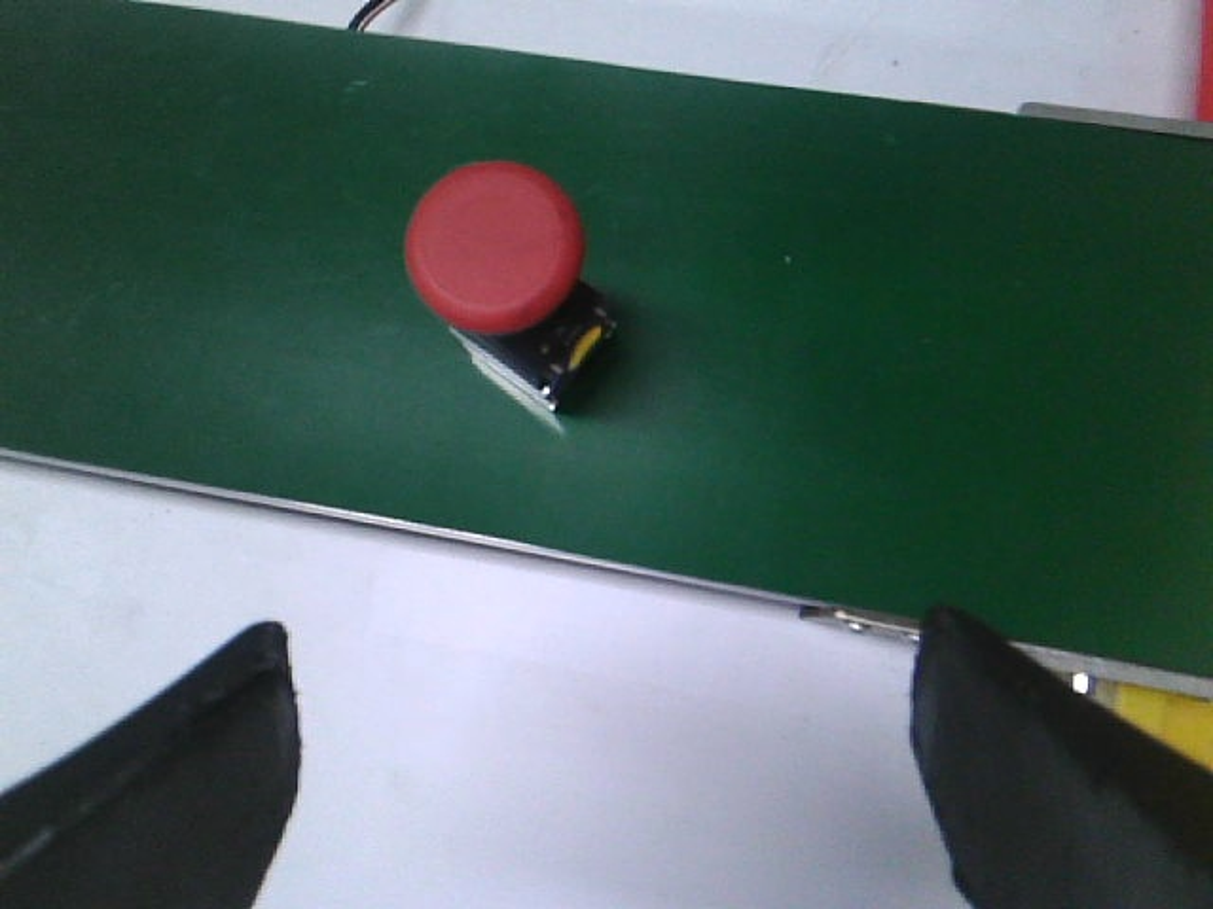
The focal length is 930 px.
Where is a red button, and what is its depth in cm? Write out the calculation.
Location: (495, 237)
Edge pixels: (433, 307), (555, 185)
Span in the image = √((555 - 433)² + (307 - 185)²) = 173 px
Physical span ≈ 3.7 cm
Depth = focal length · physical span / span in the image = 930 · 3.7 / 173 = 19.9 cm
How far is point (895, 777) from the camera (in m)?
0.302
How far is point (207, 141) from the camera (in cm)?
28.9
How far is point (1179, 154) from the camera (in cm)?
26.9
